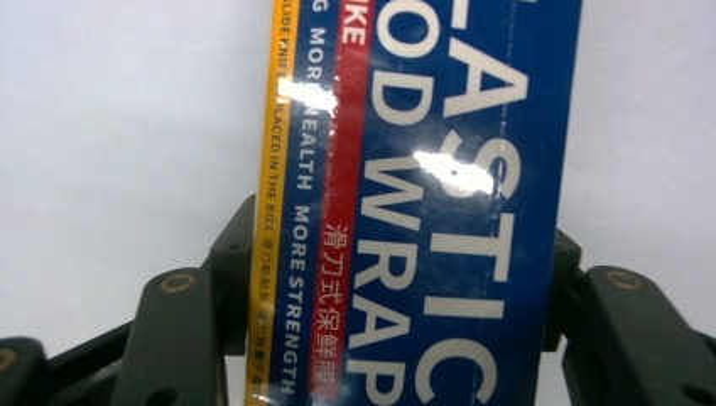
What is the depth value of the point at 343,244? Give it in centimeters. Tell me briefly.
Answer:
It's about 7.0 centimetres away.
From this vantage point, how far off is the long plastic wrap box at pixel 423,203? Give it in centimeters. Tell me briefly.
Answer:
Its depth is about 7.0 centimetres.
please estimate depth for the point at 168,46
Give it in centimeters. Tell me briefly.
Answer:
That's 11.8 centimetres.
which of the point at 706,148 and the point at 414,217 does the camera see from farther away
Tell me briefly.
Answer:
The point at 706,148 is further.
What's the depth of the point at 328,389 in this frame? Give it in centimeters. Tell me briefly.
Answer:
Somewhere near 7.1 centimetres.
